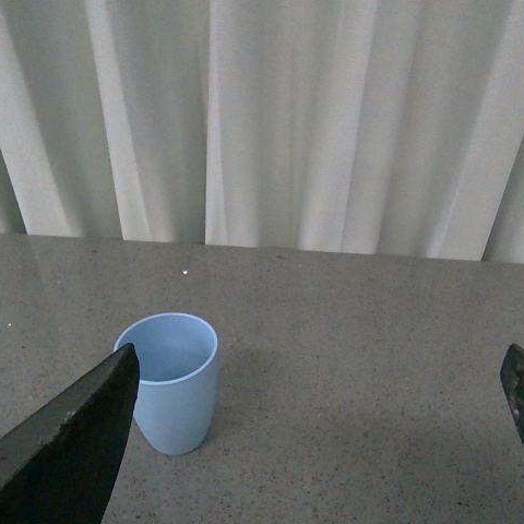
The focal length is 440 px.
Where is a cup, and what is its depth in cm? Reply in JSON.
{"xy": [175, 344], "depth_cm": 38.4}
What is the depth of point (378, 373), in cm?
46.5
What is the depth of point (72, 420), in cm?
7.2
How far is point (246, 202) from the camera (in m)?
0.635
